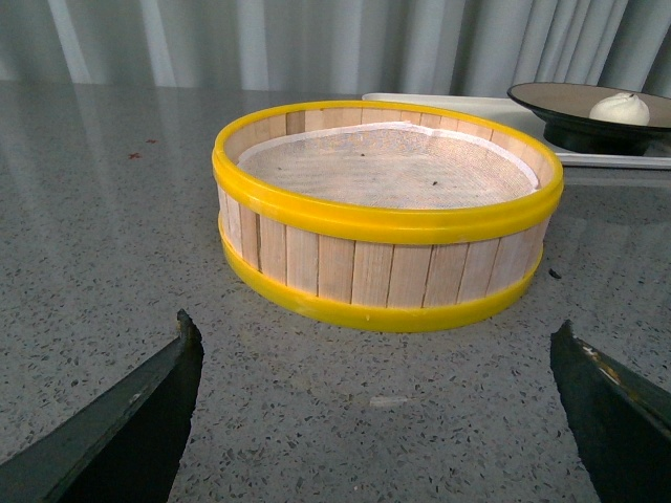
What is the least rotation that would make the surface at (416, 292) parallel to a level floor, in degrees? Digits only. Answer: 88
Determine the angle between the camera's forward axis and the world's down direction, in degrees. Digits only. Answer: 58
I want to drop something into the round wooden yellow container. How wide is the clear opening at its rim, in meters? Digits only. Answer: 0.21
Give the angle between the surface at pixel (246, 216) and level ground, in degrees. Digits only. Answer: 87
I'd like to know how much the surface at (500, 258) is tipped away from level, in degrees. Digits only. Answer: 89
